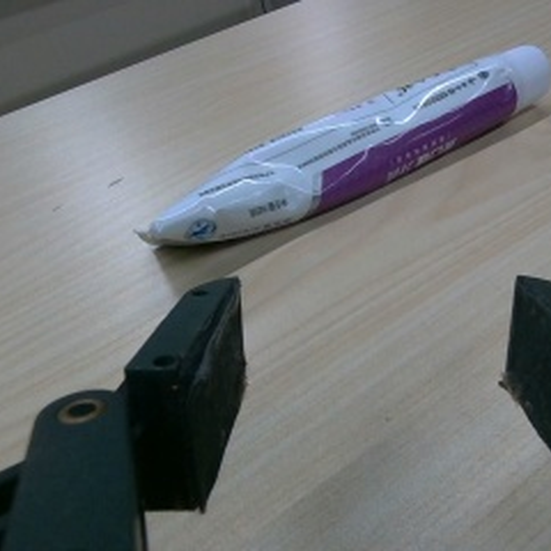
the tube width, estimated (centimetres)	3.7
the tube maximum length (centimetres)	19.1
